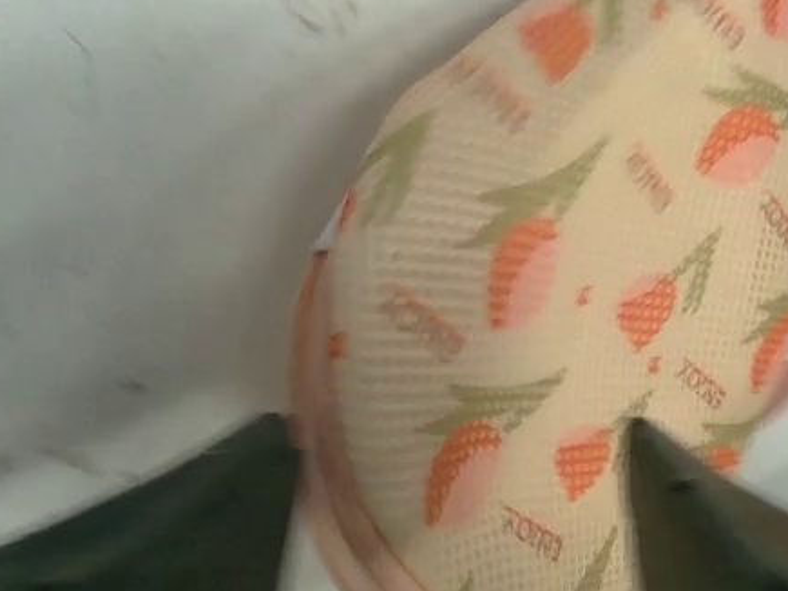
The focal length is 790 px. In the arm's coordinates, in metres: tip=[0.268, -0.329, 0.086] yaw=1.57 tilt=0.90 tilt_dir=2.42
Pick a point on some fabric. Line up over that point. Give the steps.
Fabric: pixel (643, 178)
Spot straight below the gripper: (391, 402)
Error right in the picture: about 0.066 m
Error up in the picture: about 0.045 m
Picture right, in the arm's axes = (cos(yaw), sin(yaw)) = (cos(1.57), sin(1.57)) = (0.001, 1.000)
Picture up, in the arm's axes = (-sin(yaw), cos(yaw)) = (-1.000, 0.001)
Move = error right * picture right + error up * picture up = 0.066 * (0.001, 1.000) + 0.045 * (-1.000, 0.001) = (-0.045, 0.066) m
Target = tip + move = (0.268, -0.329) + (-0.045, 0.066) = (0.223, -0.263) m
Distance to move = sqrt((-0.045)^2 + 0.066^2) = 0.080 m
Lined up before the move (within 0.02 m)? 0.080 >= 0.02, so no
